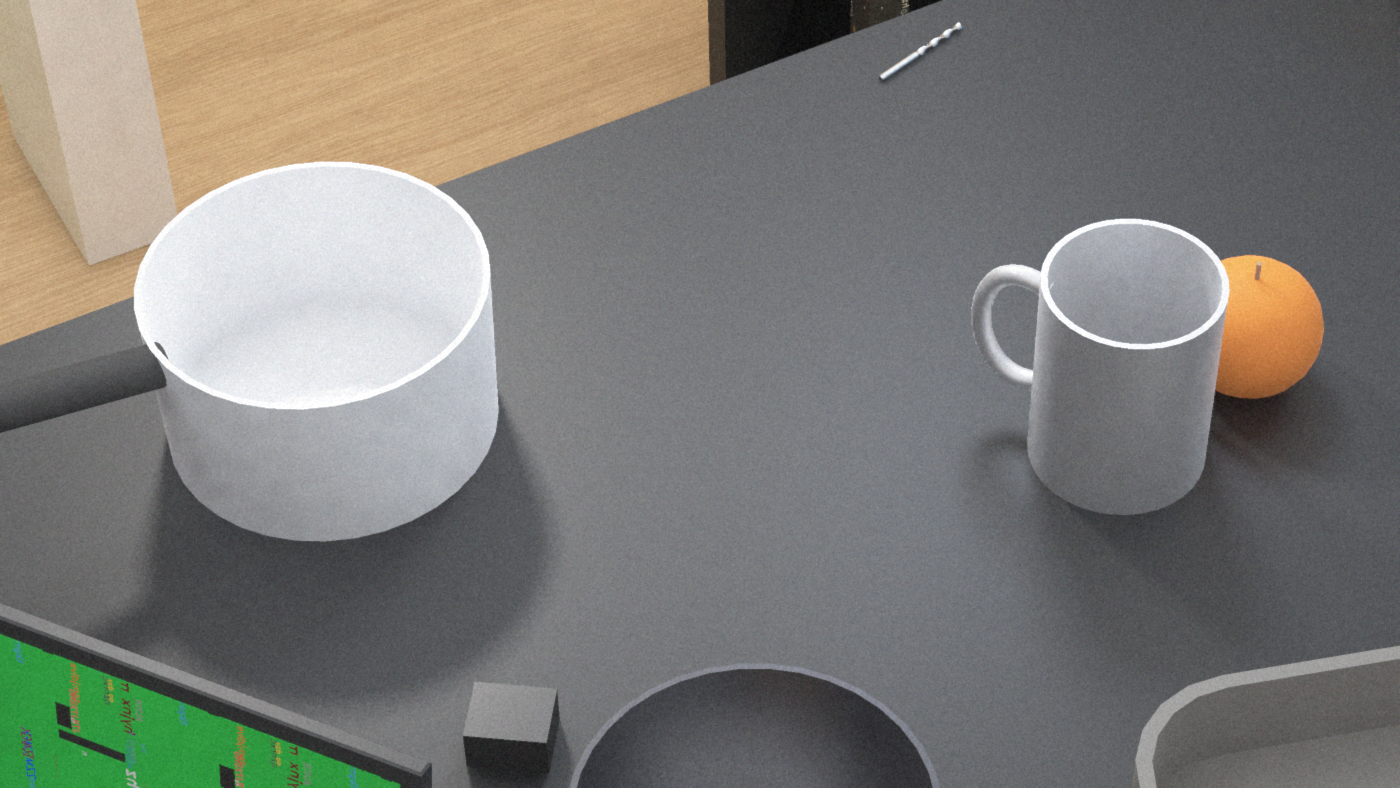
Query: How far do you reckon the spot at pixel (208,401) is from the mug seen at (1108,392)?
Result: 1.4 ft
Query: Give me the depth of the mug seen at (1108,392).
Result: 4.7 ft
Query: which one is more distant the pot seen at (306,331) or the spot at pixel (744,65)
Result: the spot at pixel (744,65)
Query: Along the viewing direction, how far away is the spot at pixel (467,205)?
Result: 5.4 ft
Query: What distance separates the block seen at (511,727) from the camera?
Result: 4.5 ft
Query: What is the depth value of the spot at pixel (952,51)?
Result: 5.7 ft
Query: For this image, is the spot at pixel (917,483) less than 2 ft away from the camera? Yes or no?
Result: no
